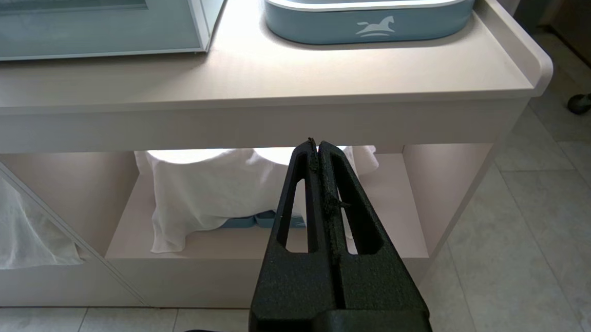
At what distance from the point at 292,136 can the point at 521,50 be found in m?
0.33

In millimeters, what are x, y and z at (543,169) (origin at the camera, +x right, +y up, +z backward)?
(1053, -13, -1433)

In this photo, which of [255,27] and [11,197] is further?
[11,197]

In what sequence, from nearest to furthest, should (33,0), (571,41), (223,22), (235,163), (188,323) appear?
1. (33,0)
2. (223,22)
3. (235,163)
4. (188,323)
5. (571,41)

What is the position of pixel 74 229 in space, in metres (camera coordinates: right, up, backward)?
(-0.498, -0.142, -0.741)

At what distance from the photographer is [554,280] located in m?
1.16

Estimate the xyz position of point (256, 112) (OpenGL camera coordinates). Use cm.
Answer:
(-5.3, 7.3, -45.8)

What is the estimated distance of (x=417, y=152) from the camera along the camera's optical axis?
87.7 centimetres

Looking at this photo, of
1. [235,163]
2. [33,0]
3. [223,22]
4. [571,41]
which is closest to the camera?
[33,0]

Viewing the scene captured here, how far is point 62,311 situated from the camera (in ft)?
3.73

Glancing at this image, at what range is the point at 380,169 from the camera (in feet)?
3.21

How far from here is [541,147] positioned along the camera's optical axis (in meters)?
1.50

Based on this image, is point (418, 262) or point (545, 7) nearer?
point (418, 262)

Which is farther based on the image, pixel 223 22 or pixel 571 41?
pixel 571 41

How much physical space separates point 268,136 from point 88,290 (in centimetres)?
89.7

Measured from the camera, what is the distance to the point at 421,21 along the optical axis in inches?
19.21

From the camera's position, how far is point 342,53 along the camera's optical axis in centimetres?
49.8

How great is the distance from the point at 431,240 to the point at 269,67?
1.855ft

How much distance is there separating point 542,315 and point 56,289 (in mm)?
1542

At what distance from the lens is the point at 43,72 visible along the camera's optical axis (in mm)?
503

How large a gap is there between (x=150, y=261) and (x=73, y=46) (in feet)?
1.81

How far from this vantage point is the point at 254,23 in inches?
22.31

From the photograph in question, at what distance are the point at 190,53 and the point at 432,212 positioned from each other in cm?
61.7
